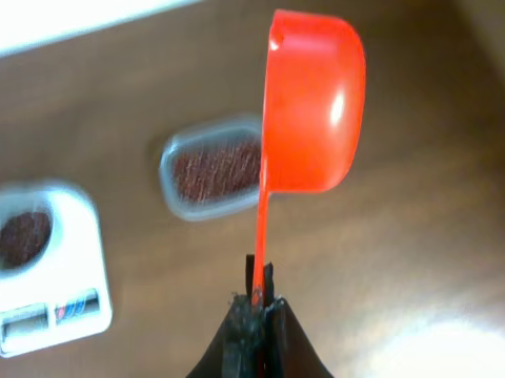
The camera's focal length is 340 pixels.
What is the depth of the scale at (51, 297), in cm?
48.0
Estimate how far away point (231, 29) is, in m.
0.620
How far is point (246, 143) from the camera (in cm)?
51.3
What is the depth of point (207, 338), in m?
0.475
